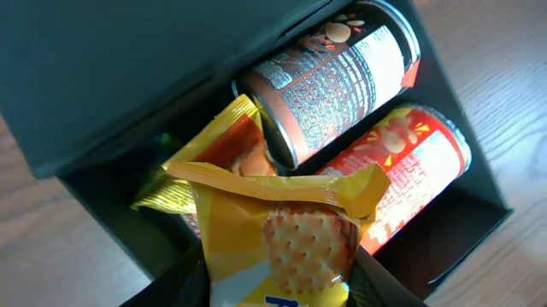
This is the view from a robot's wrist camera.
pixel 384,275 depth from viewpoint (m): 0.07
closer one (pixel 93,229, pixel 200,94): pixel 200,94
pixel 248,150 distance from lens (m): 0.16
camera range gap pixel 239,47 over pixel 231,258 (m): 0.05
pixel 336,223 z distance from camera (m): 0.07
